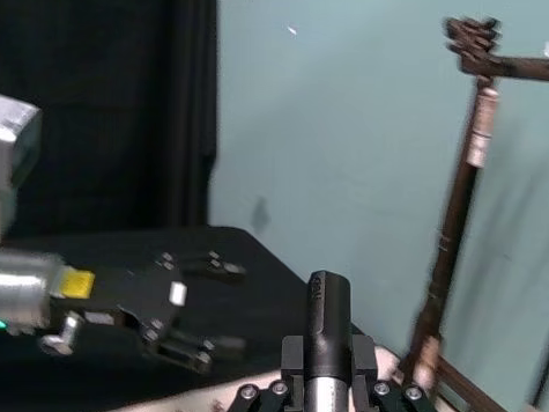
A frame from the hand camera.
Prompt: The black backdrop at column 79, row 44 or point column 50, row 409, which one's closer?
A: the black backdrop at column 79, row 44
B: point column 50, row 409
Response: B: point column 50, row 409

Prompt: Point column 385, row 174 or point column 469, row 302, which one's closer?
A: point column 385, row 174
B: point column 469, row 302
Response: B: point column 469, row 302

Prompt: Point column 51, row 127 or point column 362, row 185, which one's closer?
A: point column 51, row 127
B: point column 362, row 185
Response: B: point column 362, row 185

